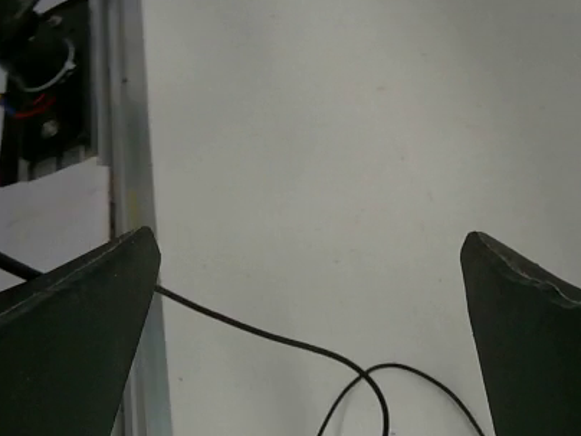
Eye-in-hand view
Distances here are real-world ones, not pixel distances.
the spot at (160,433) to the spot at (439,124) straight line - 28.7cm
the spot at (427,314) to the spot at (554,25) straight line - 24.2cm
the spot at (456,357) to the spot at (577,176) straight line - 14.2cm
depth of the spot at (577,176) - 35.2cm
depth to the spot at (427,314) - 35.2cm
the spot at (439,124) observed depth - 40.5cm
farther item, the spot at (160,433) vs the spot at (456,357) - the spot at (160,433)
